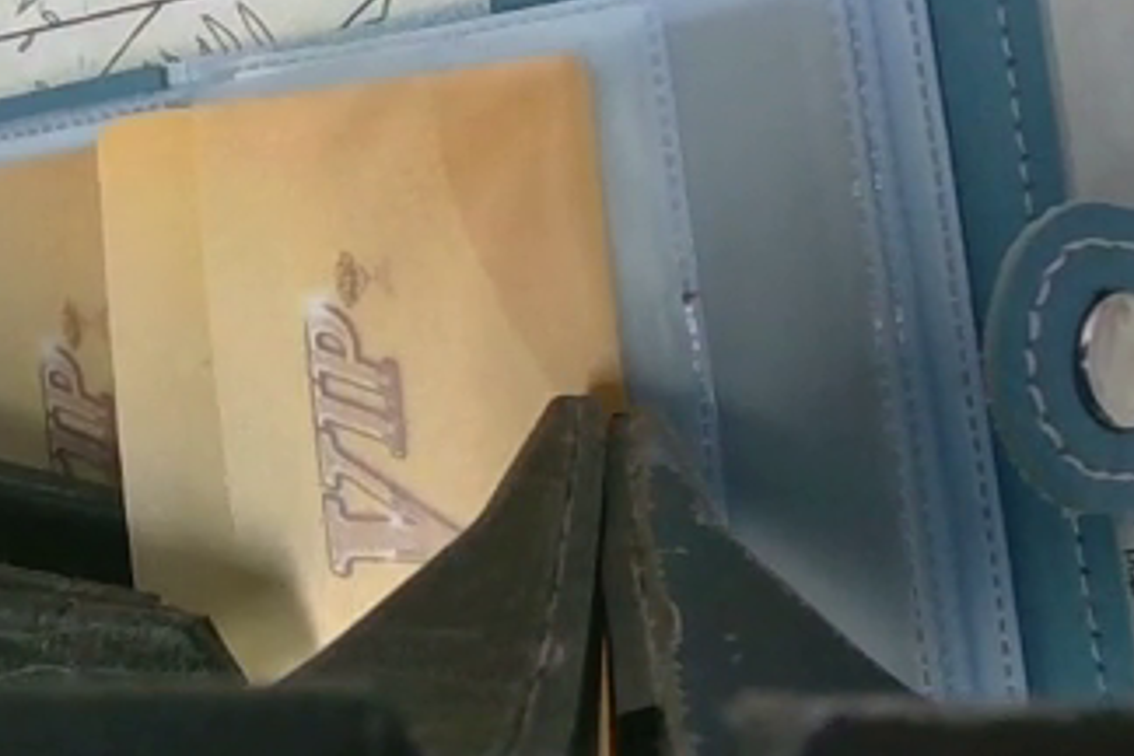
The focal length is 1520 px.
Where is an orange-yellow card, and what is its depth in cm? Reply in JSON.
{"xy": [358, 239], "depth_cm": 15.9}
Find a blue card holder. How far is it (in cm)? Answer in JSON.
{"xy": [866, 271], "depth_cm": 14.6}
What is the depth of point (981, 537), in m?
0.144
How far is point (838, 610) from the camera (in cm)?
15.0
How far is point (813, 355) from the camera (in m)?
0.148
